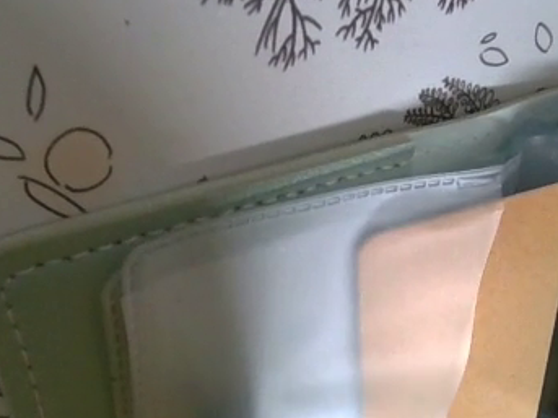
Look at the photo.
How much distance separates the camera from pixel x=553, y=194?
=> about 94 millimeters
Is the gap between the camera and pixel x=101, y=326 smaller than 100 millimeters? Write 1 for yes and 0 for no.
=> 1
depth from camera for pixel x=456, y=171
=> about 99 millimeters
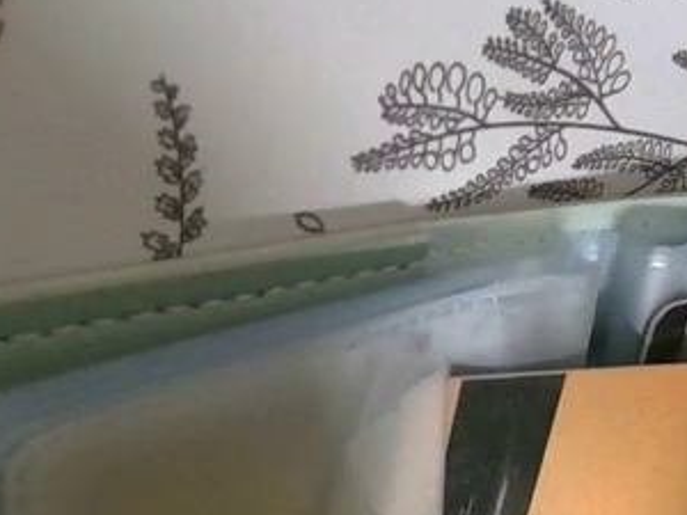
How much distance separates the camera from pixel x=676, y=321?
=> about 99 millimeters
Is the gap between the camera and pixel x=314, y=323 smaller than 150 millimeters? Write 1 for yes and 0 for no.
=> 1
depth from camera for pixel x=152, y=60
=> about 67 millimeters
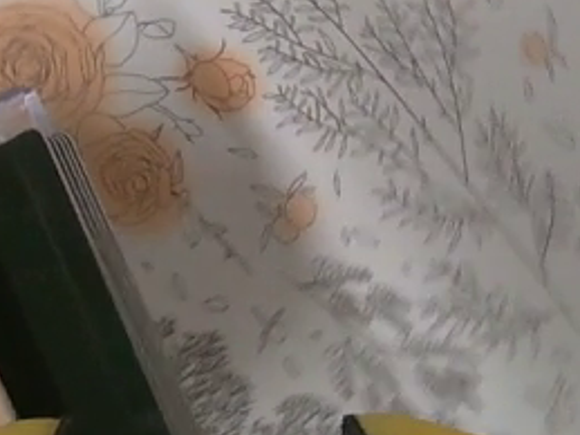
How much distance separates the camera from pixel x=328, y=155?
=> about 269 millimeters
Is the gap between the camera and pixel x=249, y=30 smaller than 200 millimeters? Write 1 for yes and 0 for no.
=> 0
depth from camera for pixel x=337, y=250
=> about 270 millimeters
